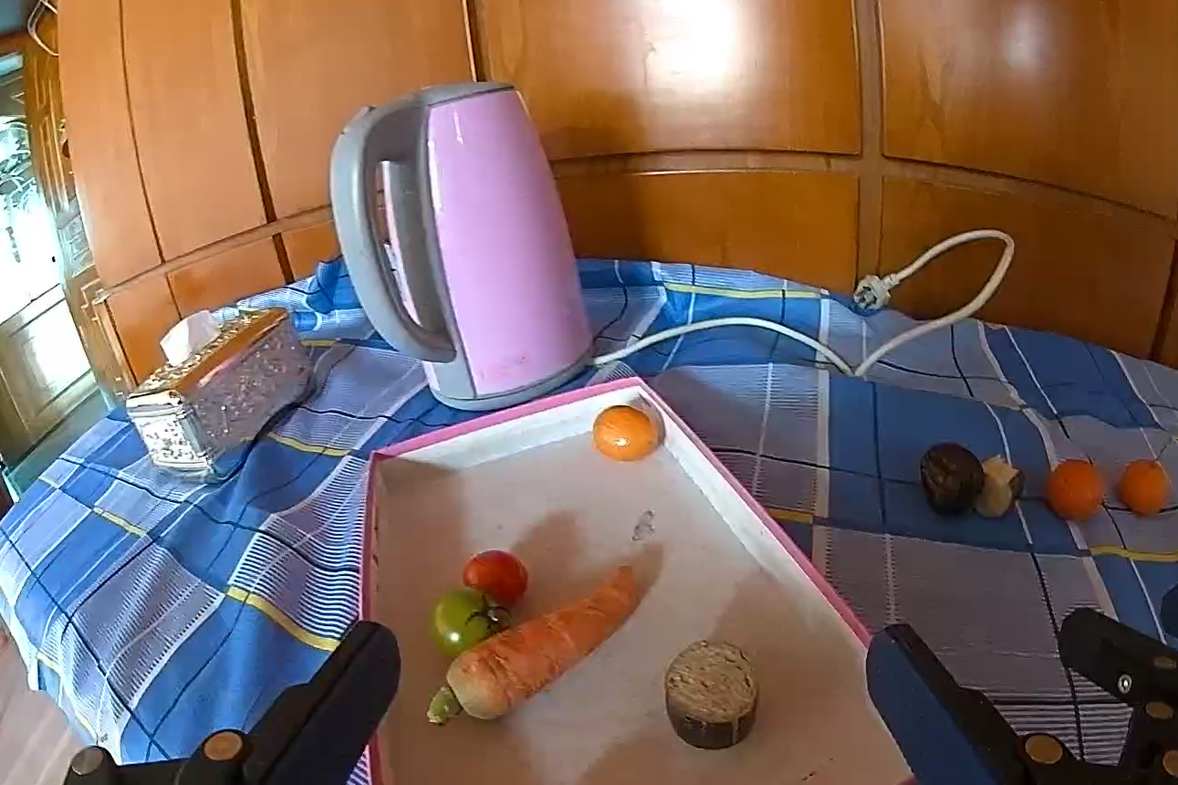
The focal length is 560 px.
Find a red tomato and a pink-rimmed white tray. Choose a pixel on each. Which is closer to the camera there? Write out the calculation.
Red tomato: pixel (496, 574), depth ≈ 24.6 cm
Pink-rimmed white tray: pixel (419, 738), depth ≈ 19.6 cm
Depths: 19.6 < 24.6
Answer: pink-rimmed white tray
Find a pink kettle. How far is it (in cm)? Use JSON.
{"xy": [483, 235], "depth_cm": 34.5}
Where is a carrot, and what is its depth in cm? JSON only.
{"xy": [547, 643], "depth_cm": 21.0}
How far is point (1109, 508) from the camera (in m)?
0.269
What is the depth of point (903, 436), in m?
0.342
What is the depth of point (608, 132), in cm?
48.2
